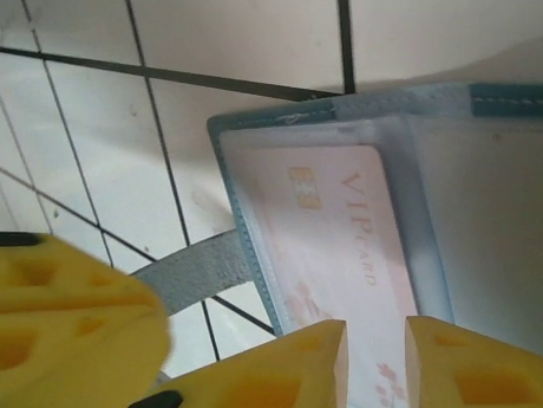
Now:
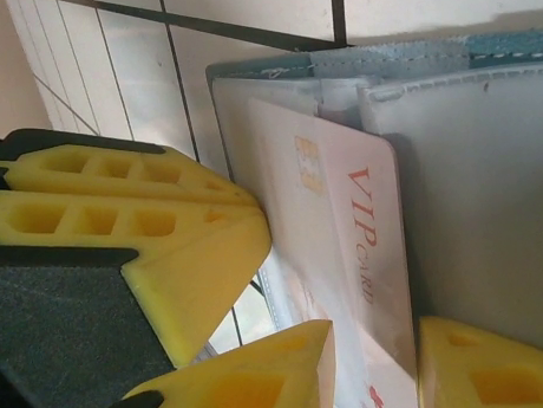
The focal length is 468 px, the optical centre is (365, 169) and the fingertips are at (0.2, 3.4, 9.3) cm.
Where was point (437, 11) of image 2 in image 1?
[444, 67]
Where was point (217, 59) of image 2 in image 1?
[221, 110]
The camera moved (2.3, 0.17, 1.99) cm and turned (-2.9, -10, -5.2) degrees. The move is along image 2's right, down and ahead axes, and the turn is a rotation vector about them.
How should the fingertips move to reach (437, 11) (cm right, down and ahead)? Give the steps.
Match in image 1: (444, 67)
Lens distortion: small
Without the rotation = (444, 67) rotated by (2.9, 10, 5.2) degrees = (544, 48)
Disparity in x = 544 - 437 = 107 px
Pixels from centre = 544 - 365 = 179 px
Depth = (focal length * move right - pixels from centre * move ahead) / disparity = (468 * 2.3 - 179 * 1.99) / 107 = (1076.4 - 356.21) / 107 = 720.19 / 107 = 6.7 cm
Right of the camera = (x - centre x) * depth / focal length = (437 - 365) * 6.7 / 468 = 1.0 cm
Down from the camera = (y - centre y) * depth / focal length = (11 - 169) * 6.7 / 468 = -2.3 cm
Offset = (right, down, depth) - fingertips = (1.0, -2.3, 6.7) - (0.2, 3.4, 9.3) = (0.8, -5.7, -2.6) cm
Between the fingers? no
